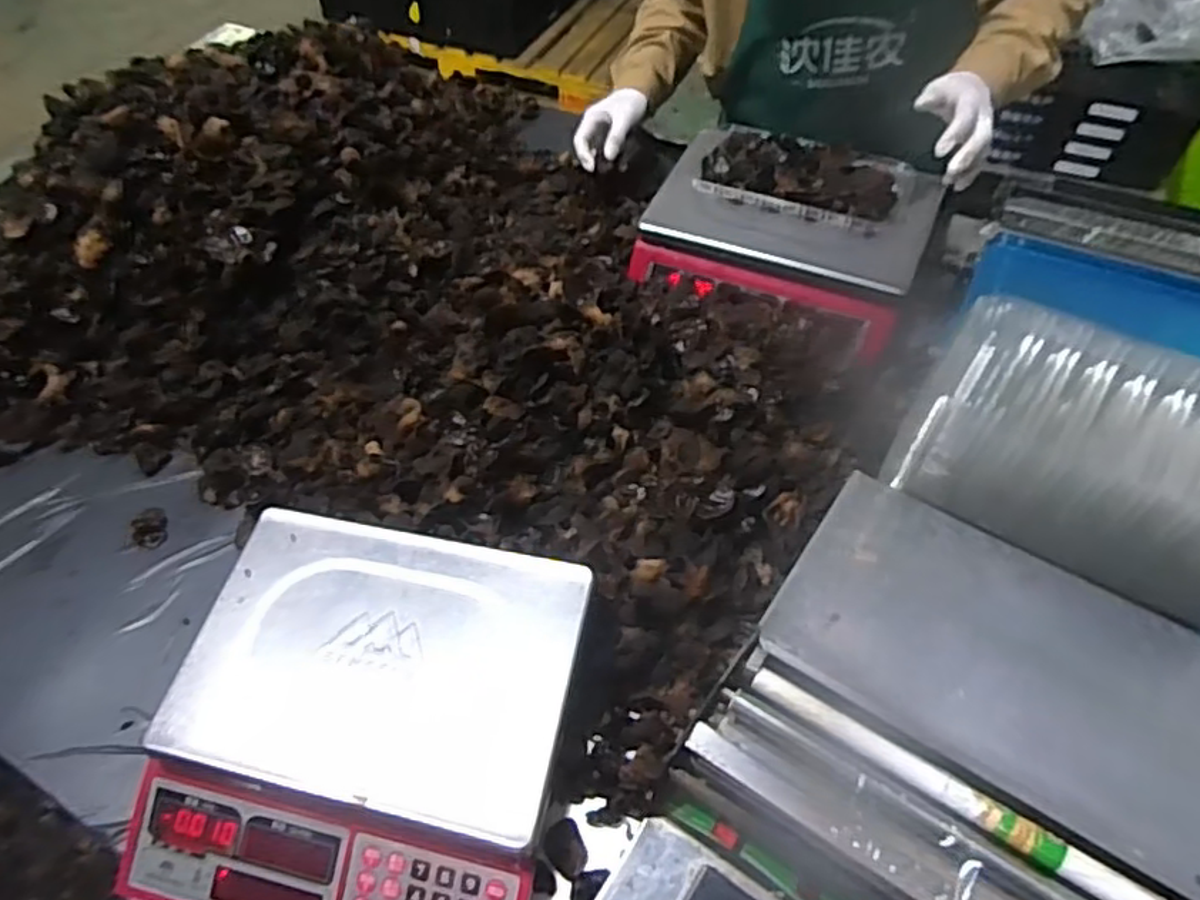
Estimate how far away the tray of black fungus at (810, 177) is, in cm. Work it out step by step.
Edge pixels: (704, 156), (899, 203)
Actual size ≈ 22.7 cm
Size in pixels = √((899 − 704)² + (203 − 156)²) = 201 px
Focal length ≈ 810 px
Depth = focal length × actual size ÷ size in pixels = 810 × 22.7 ÷ 201 = 91.5 cm
